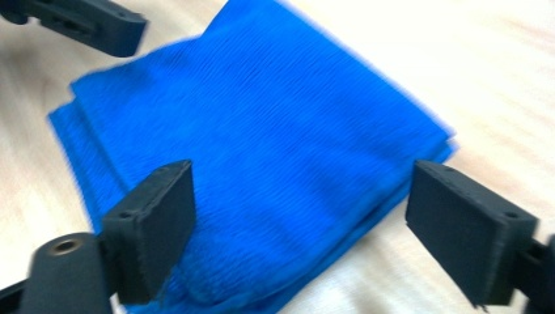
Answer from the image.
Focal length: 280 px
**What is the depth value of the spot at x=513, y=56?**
about 19.2 cm

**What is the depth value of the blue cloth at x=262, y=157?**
about 13.2 cm

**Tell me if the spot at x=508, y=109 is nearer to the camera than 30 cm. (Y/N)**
Y

